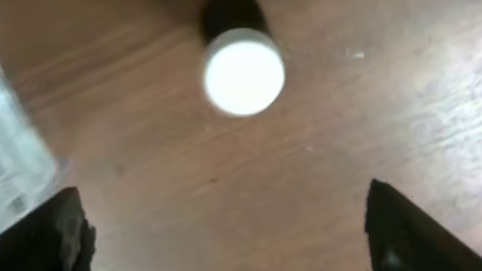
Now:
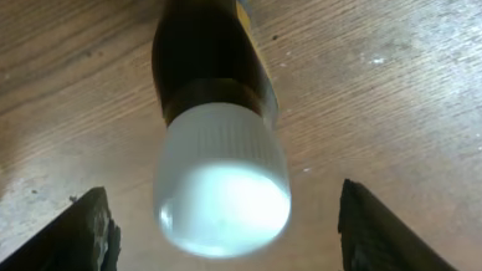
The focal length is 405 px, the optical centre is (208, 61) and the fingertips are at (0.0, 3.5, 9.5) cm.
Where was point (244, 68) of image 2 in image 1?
[257, 22]
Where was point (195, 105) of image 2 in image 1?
[224, 31]
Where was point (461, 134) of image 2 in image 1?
[432, 120]
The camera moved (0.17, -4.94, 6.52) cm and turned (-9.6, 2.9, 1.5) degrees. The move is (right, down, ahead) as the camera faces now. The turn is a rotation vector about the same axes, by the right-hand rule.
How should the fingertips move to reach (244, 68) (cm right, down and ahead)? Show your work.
Same point in image 1: (257, 22)
Lens distortion: small
Corrected for the turn = (257, 22) rotated by (9.6, -2.9, -1.5) degrees = (235, -49)
Shift in y = -49 − 68 = -117 px
Pixels from centre = -49 − 61 = -110 px
Depth = (focal length × move down − pixels from centre × move ahead) / shift = (405 × (-4.94) − (-110) × 6.52) / (-117) = (-2000.7 − (-717.2)) / (-117) = -1283.5 / (-117) = 11.0 cm
Right of the camera = (x − centre x) × depth / focal length = (244 − 208) × 11.0 / 405 = 1.0 cm
Down from the camera = (y − centre y) × depth / focal length = (68 − 61) × 11.0 / 405 = 0.2 cm
From the fingertips = (right, down, depth) − fingertips = (1.0, 0.2, 11.0) − (0.0, 3.5, 9.5) = (1.0, -3.3, 1.5) cm
Would closing now pinch that exact spot? no
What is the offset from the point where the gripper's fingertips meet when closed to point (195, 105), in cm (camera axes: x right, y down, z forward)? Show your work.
Same point in image 1: (224, 31)
Lens distortion: small
Corrected for the turn = (224, 31) rotated by (9.6, -2.9, -1.5) degrees = (202, -39)
Shift in y = -39 − 105 = -144 px
Pixels from centre = -39 − 61 = -100 px
Depth = (focal length × move down − pixels from centre × move ahead) / shift = (405 × (-4.94) − (-100) × 6.52) / (-144) = (-2000.7 − (-652)) / (-144) = -1348.7 / (-144) = 9.4 cm
Right of the camera = (x − centre x) × depth / focal length = (195 − 208) × 9.4 / 405 = -0.3 cm
Down from the camera = (y − centre y) × depth / focal length = (105 − 61) × 9.4 / 405 = 1.0 cm
From the fingertips = (right, down, depth) − fingertips = (-0.3, 1.0, 9.4) − (0.0, 3.5, 9.5) = (-0.3, -2.5, -0.1) cm
Would closing now pinch that exact spot? no
